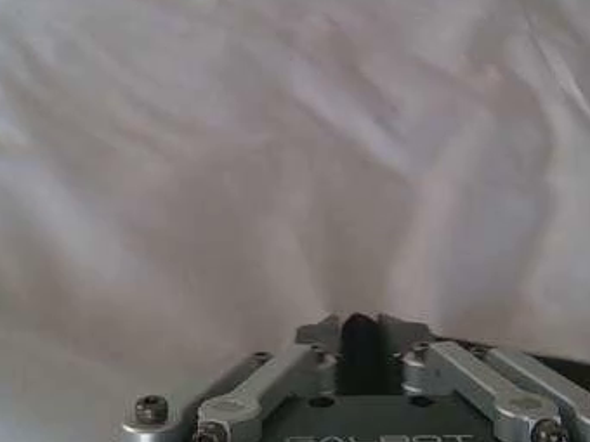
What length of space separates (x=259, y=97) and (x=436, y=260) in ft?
0.405

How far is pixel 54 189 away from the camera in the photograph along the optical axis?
0.788 ft

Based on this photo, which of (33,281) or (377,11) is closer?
(33,281)

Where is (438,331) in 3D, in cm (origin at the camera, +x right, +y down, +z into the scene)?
(5.1, 4.0, 24.6)

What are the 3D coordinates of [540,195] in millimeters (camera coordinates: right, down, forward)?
(125, -13, 344)

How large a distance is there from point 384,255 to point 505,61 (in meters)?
0.298

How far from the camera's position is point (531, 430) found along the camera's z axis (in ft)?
0.428

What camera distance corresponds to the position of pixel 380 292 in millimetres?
255

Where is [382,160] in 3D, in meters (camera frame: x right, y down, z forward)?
(0.043, -0.030, 0.332)

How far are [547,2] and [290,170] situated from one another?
552 mm

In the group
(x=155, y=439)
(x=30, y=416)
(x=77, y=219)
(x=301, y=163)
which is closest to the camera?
(x=155, y=439)

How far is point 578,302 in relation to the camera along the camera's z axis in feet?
0.926

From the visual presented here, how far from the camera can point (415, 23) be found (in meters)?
0.533

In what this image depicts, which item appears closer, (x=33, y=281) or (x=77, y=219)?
(x=33, y=281)

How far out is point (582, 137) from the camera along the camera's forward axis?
419 mm

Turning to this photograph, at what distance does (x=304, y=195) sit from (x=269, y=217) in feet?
0.083

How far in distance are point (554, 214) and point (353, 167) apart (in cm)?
10.4

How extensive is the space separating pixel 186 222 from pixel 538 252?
15.8cm

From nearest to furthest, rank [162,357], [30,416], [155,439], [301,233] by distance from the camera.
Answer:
[155,439] < [30,416] < [162,357] < [301,233]

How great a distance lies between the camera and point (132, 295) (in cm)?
21.5

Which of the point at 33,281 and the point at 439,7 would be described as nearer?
the point at 33,281

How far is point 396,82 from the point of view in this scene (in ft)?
1.350

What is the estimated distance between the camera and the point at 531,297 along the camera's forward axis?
0.279 m
